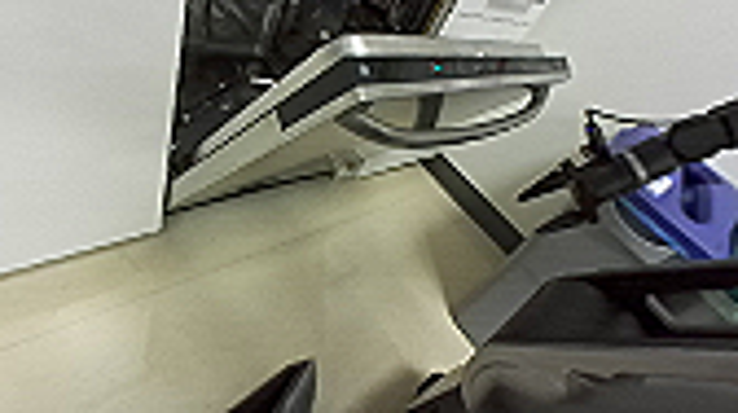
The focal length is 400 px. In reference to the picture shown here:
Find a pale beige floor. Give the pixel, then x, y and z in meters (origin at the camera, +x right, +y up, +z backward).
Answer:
(274, 287), at (-0.252, -0.217, -1.065)

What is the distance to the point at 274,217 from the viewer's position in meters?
1.222

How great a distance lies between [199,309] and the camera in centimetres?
94.5

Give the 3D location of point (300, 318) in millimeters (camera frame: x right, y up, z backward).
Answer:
(-177, -292, -1038)

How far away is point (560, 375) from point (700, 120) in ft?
1.603

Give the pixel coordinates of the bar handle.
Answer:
[450,116]

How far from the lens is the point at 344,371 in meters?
0.995

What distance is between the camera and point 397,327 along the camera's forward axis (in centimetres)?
115.0

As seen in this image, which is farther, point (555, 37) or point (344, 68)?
point (555, 37)

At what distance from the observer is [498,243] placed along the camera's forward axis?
1.593m

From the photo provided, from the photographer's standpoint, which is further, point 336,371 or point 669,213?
point 336,371

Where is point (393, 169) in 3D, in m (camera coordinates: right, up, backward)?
(0.101, 0.156, -1.656)

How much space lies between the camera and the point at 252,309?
99.9 cm

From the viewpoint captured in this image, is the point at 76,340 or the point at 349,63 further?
the point at 76,340

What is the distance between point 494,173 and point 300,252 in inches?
31.30

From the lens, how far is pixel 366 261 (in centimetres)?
126.9

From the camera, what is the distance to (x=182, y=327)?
0.902 metres

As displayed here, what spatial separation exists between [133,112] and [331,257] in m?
0.692

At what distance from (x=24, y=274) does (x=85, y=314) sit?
0.156m
